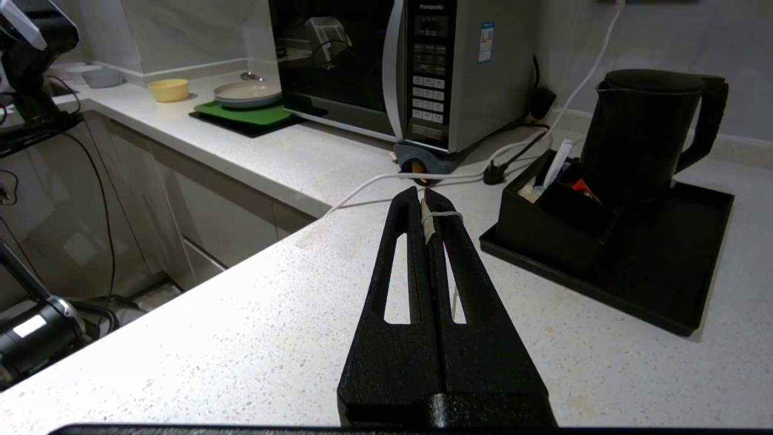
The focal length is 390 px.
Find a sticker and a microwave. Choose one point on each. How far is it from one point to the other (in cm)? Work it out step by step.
Sticker: pixel (487, 29), depth: about 65.8 cm
Microwave: pixel (406, 70), depth: about 68.0 cm
Difference in the image plane: about 14.8 cm
Depth difference = 68.0 - 65.8 = 2.2 cm
Distance = sqrt(difference in the image plane^2 + depth difference^2) = sqrt(14.8^2 + 2.2^2) = 15.0 cm
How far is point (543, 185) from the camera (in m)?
0.532
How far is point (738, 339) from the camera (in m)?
0.386
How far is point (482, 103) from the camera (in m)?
0.732
